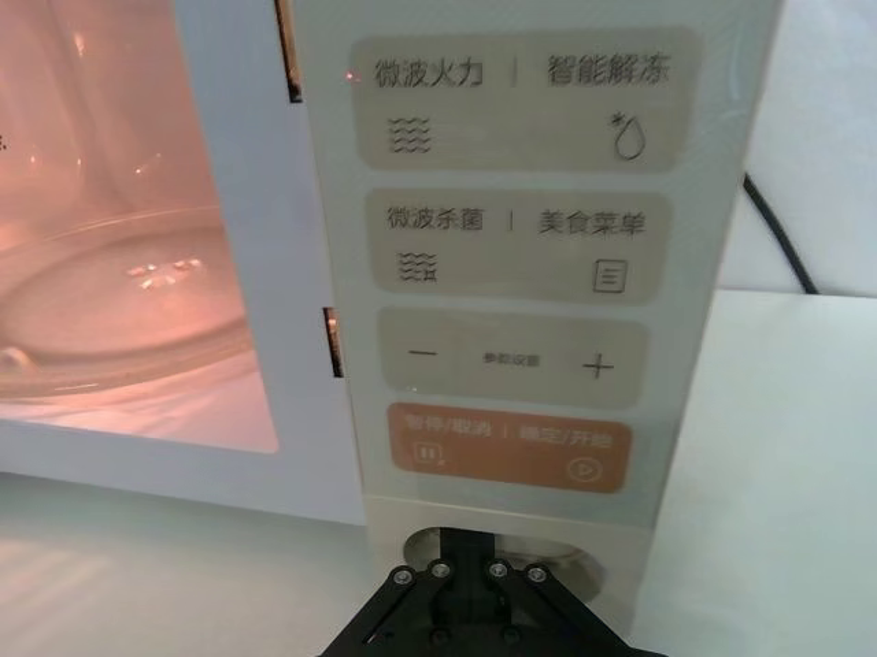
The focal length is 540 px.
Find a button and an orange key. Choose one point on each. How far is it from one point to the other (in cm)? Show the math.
Button: at (569, 565), depth ≈ 16.2 cm
Orange key: at (507, 453), depth ≈ 13.5 cm
Difference in the image plane ≈ 4.6 cm
Depth difference = 16.2 - 13.5 = 2.7 cm
Total distance = sqrt(difference in the image plane^2 + depth difference^2) = sqrt(4.6^2 + 2.7^2) = 5.3 cm
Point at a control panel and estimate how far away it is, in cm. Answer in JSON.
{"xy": [507, 273], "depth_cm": 11.0}
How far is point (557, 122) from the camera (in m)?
0.094
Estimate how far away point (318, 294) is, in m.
0.125
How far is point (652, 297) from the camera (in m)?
0.107
